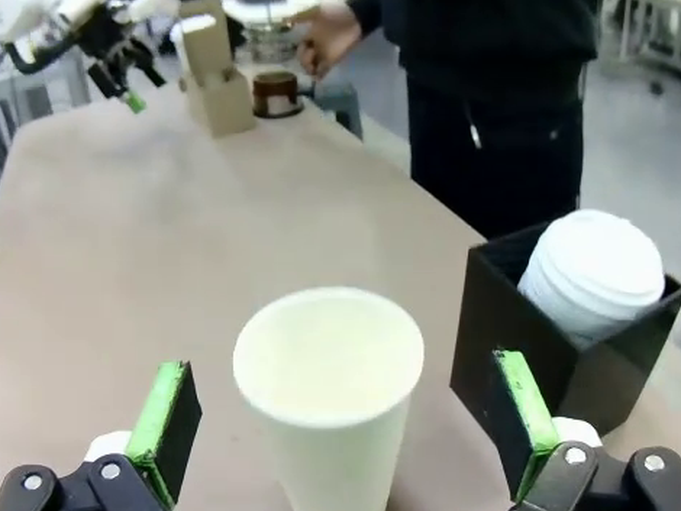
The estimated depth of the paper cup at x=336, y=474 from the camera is 0.24 meters.
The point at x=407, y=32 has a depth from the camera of 0.70 meters.
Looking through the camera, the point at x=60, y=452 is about 0.37 meters away.
